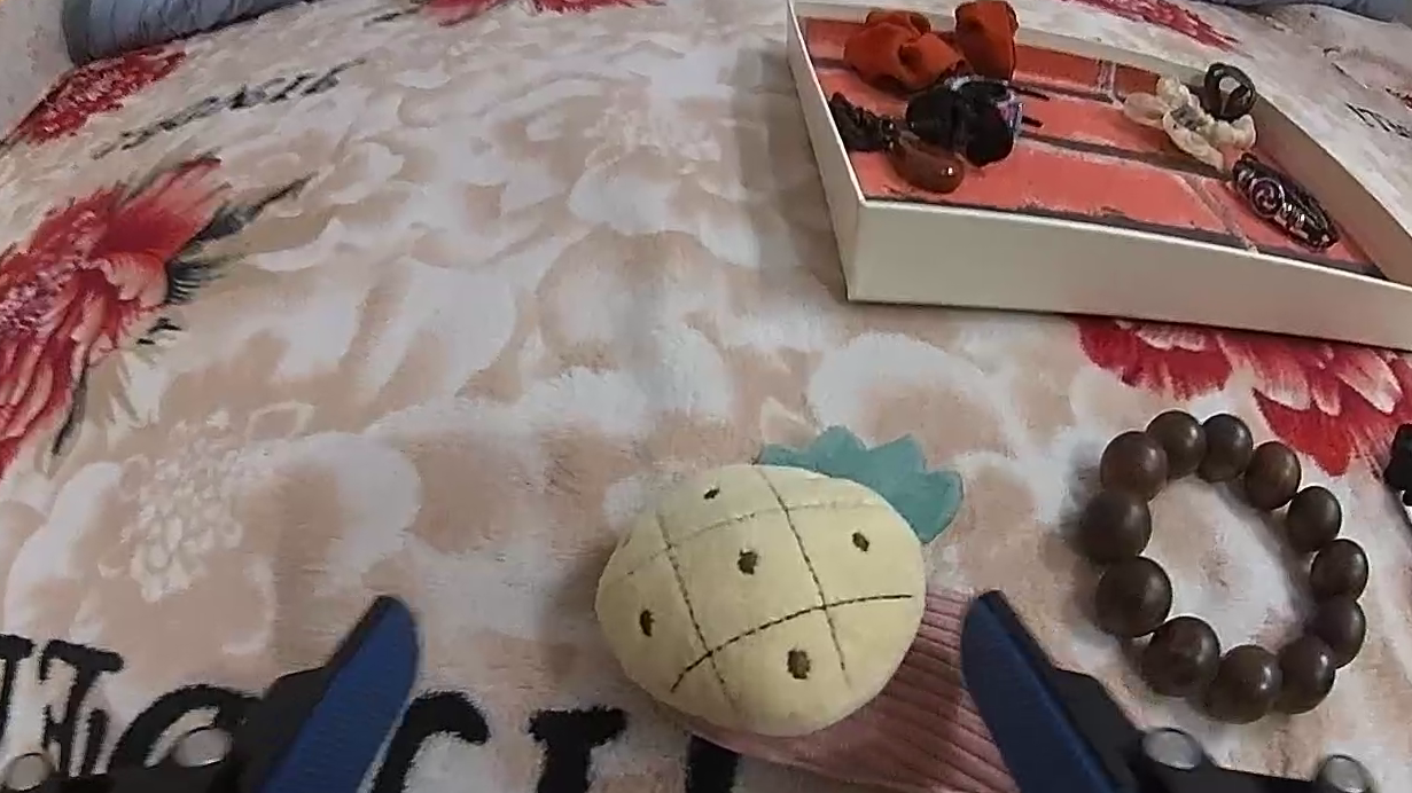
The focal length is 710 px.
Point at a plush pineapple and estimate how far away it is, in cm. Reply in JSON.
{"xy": [764, 598], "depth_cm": 11.0}
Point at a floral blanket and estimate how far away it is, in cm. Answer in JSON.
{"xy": [305, 313], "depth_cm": 21.9}
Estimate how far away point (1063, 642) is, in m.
0.14
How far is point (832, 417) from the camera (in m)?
0.18
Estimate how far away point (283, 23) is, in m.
0.57
